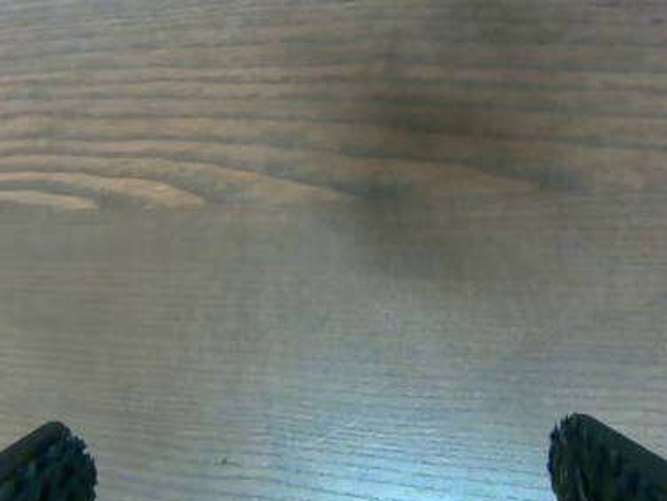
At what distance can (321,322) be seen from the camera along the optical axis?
273mm

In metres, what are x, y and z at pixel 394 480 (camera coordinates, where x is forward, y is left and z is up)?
(0.257, -0.027, -0.102)

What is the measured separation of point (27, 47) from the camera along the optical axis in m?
0.325

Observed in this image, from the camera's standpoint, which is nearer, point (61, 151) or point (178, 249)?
point (178, 249)

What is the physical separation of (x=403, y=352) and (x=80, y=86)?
0.226m

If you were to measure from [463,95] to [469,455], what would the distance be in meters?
0.164

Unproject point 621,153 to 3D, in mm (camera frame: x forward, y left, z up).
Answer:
(258, -128, 43)

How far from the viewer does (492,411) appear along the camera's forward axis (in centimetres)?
25.3

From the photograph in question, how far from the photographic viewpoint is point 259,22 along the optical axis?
0.300 metres

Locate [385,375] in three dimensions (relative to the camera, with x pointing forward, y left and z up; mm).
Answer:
(264, -24, -57)

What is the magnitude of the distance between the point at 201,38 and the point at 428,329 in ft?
0.630

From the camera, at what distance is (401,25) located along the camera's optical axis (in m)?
0.285

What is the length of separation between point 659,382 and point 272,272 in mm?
175

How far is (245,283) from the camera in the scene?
0.925 ft

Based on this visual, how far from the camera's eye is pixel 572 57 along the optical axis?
26.8 centimetres

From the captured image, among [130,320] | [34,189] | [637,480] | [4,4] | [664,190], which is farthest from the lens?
[4,4]

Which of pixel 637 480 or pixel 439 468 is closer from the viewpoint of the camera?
pixel 637 480

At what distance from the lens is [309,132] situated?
287 mm

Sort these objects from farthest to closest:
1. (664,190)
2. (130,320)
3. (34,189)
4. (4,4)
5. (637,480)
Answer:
1. (4,4)
2. (34,189)
3. (130,320)
4. (664,190)
5. (637,480)

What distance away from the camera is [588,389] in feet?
0.813

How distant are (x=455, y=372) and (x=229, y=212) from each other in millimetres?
132

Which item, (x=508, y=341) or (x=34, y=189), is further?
(x=34, y=189)

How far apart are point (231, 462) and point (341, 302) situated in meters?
0.092
